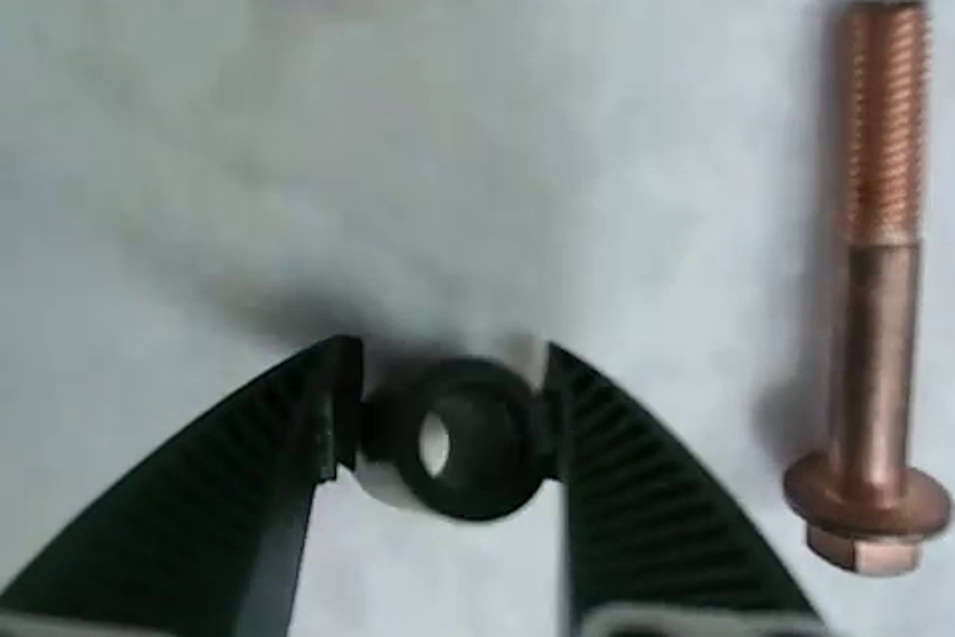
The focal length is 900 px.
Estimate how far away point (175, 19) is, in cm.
11.2
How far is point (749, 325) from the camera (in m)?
0.123
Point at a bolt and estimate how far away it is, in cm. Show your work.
Pixel: (873, 305)
Endpoints: (844, 9), (871, 575)
Apparent size = √((871 - 844)² + (575 - 9)²) = 567 px
Physical size ≈ 7.2 cm
Distance from the camera = focal length × physical size / apparent size = 900 × 7.2 / 567 = 11.4 cm
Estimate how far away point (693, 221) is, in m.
0.118
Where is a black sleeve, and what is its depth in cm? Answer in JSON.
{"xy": [463, 445], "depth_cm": 12.8}
